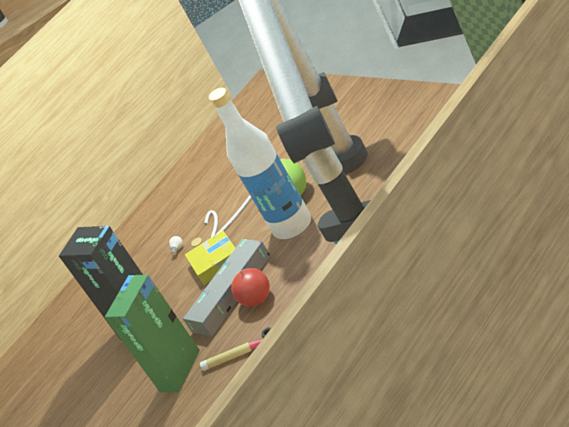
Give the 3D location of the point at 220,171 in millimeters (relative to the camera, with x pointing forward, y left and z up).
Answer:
(2441, 125, 83)

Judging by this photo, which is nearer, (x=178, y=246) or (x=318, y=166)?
(x=318, y=166)

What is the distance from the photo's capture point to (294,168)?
2.23 meters

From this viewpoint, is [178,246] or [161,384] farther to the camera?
[178,246]

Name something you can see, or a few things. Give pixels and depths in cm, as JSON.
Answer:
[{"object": "bottle", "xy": [262, 171], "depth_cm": 209.9}]

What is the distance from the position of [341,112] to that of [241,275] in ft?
1.62

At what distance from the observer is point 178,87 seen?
2725mm

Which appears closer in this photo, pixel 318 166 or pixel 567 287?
pixel 318 166

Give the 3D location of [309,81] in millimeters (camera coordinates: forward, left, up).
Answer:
(2138, -42, 226)

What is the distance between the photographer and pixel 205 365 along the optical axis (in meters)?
2.01

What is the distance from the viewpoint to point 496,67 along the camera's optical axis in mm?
1778

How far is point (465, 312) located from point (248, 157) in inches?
19.09

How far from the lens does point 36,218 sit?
2502 millimetres

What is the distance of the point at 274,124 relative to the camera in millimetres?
2486

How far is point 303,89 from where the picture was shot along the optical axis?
1739 mm

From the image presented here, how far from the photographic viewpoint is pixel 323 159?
1710mm

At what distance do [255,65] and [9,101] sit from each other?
1945mm

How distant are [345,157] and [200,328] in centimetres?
41.5
